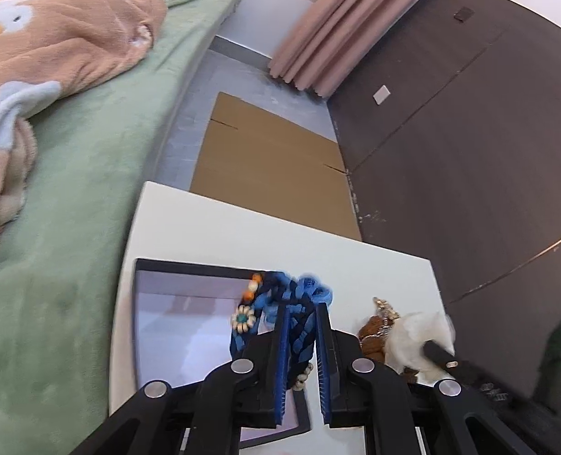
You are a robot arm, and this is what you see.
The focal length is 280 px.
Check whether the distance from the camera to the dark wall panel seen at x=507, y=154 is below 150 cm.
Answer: yes
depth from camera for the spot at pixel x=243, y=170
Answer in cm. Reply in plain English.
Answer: Roughly 100.1 cm from the viewpoint.
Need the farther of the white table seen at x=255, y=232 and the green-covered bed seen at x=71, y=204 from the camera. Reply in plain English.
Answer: The white table is the farther one.
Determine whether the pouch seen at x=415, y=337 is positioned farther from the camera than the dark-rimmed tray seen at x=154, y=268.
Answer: yes
